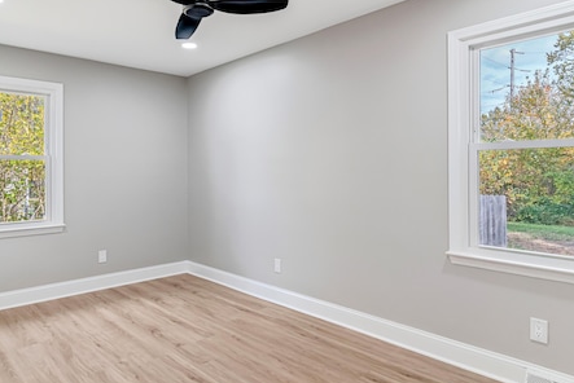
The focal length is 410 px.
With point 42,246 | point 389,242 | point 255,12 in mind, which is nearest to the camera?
point 255,12

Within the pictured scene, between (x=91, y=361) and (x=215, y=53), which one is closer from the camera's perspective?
(x=91, y=361)

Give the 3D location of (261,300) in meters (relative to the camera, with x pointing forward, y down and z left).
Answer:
(4.15, 1.10, 0.28)

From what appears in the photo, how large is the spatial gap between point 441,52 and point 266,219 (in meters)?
2.21

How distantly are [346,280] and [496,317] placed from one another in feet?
3.70

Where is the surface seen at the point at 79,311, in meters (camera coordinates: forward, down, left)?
(3.68, 1.12, 1.95)

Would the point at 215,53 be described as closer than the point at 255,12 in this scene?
No

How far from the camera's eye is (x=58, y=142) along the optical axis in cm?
403

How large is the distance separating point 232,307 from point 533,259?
2.48 meters

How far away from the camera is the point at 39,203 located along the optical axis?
4.00 metres

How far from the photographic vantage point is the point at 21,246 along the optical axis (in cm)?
382

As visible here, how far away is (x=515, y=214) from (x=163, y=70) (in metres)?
3.91

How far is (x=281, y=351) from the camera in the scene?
9.92ft

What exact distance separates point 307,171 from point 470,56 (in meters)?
1.57

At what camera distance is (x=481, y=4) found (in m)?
2.72

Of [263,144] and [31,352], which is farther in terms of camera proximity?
[263,144]

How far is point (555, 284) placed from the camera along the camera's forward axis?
252 centimetres

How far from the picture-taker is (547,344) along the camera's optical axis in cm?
255

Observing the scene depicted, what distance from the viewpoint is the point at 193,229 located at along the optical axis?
201 inches

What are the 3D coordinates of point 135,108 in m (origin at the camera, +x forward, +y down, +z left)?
(4.65, -0.99, 1.80)

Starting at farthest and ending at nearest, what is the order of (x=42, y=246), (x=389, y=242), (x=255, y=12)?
(x=42, y=246), (x=389, y=242), (x=255, y=12)

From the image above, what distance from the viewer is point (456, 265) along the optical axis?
2878 mm

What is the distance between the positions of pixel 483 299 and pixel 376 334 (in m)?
0.88
